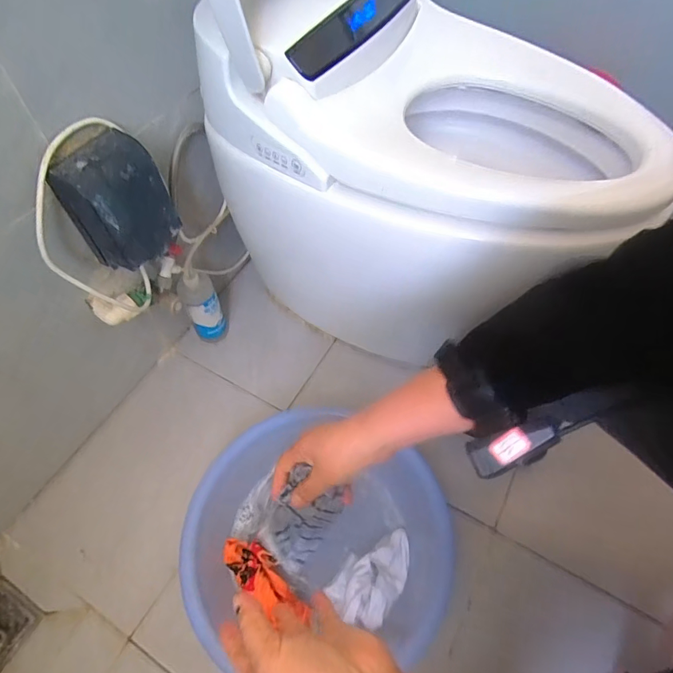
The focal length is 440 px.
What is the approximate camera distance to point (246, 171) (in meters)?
0.642

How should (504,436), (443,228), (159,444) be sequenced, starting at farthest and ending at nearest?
(159,444)
(443,228)
(504,436)

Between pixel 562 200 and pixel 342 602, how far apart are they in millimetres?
617

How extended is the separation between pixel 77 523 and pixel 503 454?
696mm

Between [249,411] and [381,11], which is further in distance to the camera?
[249,411]

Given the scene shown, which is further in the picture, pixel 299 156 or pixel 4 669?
pixel 4 669

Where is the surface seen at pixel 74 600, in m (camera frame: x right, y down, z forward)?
(-0.391, 0.394, 0.664)

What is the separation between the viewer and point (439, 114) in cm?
75.4

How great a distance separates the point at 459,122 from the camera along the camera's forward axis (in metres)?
0.763

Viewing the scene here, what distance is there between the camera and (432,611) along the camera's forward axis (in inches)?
26.14

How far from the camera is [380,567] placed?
0.647m

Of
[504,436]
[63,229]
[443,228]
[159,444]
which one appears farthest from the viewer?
[159,444]

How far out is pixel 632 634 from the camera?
62.6 centimetres

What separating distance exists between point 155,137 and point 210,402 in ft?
1.519

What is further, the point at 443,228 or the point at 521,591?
the point at 521,591

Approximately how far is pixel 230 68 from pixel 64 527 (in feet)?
2.374

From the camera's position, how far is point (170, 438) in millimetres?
805

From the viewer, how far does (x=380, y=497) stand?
0.731 meters

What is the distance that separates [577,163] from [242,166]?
50.1 cm

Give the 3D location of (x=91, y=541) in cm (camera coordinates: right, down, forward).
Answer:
(-38.9, 32.6, 70.7)

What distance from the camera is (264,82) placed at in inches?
20.26

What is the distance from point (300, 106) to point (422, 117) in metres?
0.311

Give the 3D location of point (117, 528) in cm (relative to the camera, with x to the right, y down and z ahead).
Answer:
(-35.7, 31.2, 72.3)
